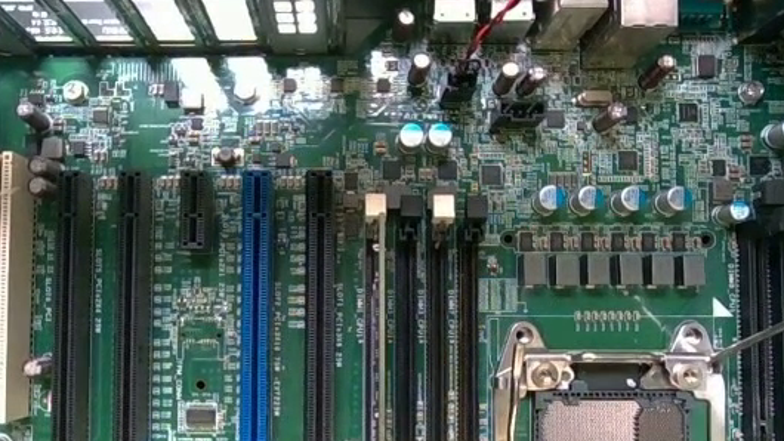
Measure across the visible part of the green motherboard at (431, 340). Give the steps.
Real span ≈ 23.6 cm
Endpoints: (28, 350), (735, 334)
Span in the image = √((735 - 28)² + (350 - 334)²) = 707 px
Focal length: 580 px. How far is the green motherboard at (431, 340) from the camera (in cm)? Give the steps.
Distance from the camera = focal length · real span / span in the image = 580 · 23.6 / 707 = 19.4 cm
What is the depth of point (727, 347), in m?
0.190
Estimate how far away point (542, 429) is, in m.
0.191
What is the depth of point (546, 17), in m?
0.180
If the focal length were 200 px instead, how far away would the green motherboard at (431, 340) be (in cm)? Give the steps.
Distance from the camera = focal length · real span / span in the image = 200 · 23.6 / 707 = 6.7 cm
